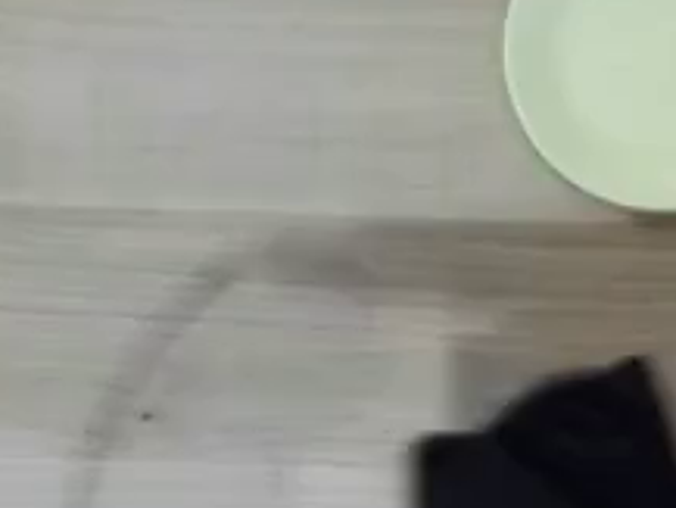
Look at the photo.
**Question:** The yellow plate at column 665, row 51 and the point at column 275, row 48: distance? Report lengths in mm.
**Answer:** About 143 millimeters apart.

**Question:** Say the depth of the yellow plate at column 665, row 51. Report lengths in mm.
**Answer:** I'd say 408 millimeters.

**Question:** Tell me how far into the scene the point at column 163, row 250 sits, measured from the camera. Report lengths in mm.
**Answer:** Maybe 426 millimeters.

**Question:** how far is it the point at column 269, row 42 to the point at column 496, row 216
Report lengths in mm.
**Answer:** Estimated: 105 millimeters.

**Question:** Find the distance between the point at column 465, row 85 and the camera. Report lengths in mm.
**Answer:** It's 417 millimeters away.

